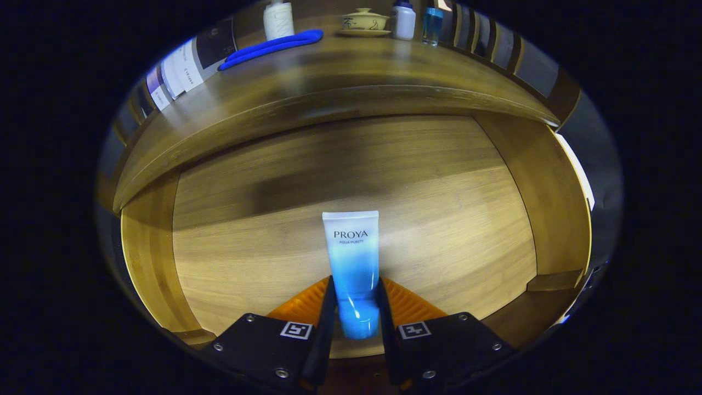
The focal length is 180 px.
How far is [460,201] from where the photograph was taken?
0.17 metres

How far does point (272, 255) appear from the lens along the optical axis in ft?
0.49

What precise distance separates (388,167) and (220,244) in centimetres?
20.4

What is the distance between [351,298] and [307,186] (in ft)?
0.40

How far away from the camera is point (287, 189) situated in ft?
0.55

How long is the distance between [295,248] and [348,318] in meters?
0.08

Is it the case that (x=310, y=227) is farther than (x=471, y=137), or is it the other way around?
(x=471, y=137)

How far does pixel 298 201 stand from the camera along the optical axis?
6.48 inches

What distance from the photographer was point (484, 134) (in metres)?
0.20

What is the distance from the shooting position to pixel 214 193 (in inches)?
6.51

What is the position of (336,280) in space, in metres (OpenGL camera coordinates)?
(-0.015, -0.067, -0.127)

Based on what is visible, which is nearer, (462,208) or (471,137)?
(462,208)

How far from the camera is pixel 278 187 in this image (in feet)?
0.55

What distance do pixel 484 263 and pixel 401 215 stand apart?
0.12m

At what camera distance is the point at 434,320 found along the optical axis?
65 mm

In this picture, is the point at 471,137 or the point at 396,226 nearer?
the point at 396,226

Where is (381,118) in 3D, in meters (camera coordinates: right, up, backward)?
(0.032, 0.120, -0.193)

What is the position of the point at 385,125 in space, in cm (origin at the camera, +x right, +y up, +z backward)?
(3.5, 10.7, -19.0)

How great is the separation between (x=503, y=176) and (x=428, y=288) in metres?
0.19

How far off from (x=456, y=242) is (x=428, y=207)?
50mm

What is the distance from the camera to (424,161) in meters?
0.18
